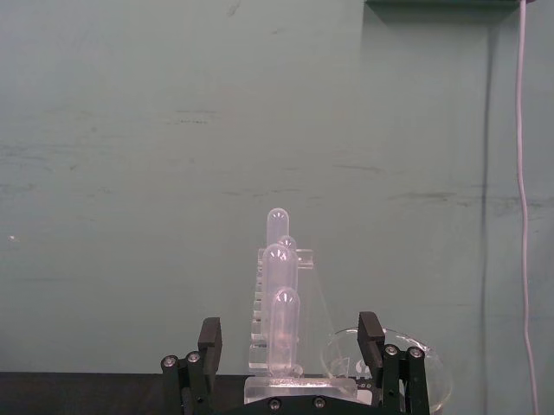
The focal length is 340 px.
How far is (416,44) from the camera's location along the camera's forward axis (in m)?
0.564

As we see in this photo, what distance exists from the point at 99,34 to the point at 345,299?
0.653 meters

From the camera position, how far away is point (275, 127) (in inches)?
23.32

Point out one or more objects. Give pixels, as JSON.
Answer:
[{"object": "rack", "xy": [259, 356]}]

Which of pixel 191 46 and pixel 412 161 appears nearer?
pixel 191 46

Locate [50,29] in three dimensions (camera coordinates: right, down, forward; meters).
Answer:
(-0.362, -0.288, 0.544)

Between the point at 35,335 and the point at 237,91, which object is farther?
the point at 35,335

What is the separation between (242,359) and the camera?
74.4cm

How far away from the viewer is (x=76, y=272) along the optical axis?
66.8 cm

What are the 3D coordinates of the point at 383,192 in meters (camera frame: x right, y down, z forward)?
(0.198, -0.029, 0.629)

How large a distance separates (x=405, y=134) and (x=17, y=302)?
0.821 meters

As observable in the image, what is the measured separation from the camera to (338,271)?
0.674m

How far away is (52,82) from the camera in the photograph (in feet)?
1.856

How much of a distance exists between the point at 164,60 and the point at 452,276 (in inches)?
26.42

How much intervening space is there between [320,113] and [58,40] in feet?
1.462

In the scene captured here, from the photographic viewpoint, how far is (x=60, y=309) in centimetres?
69.1

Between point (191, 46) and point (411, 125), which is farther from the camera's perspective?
point (411, 125)

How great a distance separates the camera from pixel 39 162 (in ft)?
1.982
